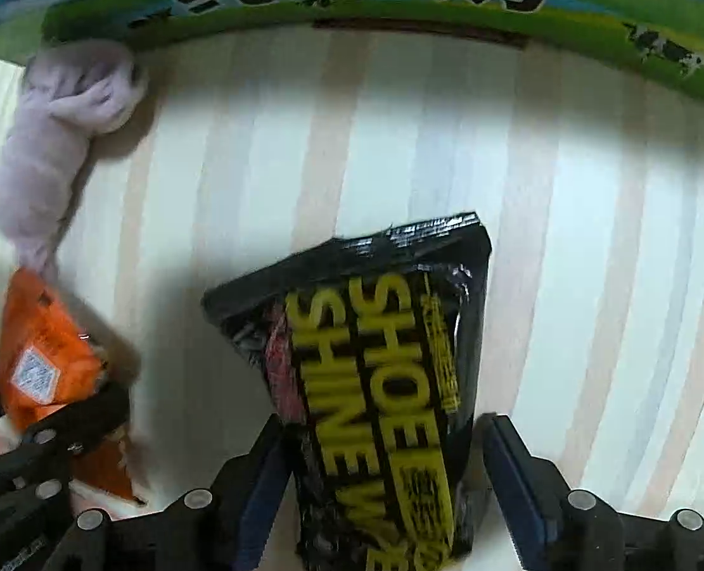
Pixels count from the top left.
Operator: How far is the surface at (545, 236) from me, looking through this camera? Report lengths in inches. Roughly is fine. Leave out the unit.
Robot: 4
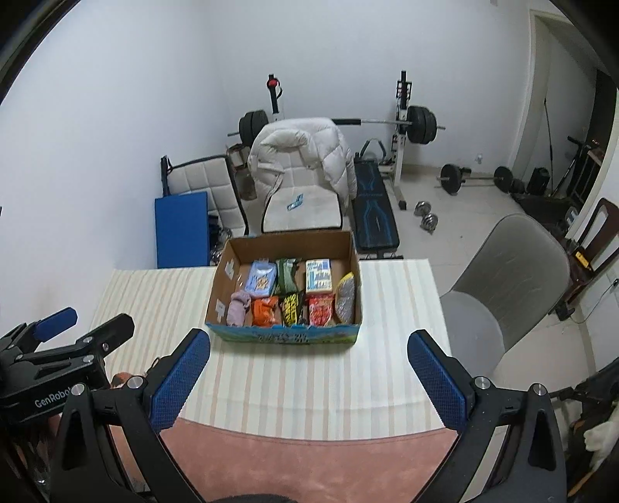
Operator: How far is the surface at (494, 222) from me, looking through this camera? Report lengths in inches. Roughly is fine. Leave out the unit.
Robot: 62
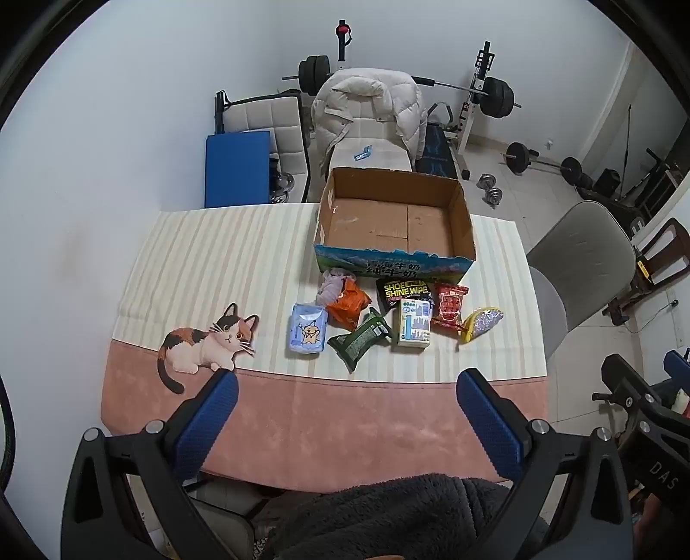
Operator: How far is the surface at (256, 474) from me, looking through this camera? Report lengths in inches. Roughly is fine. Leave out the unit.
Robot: 16
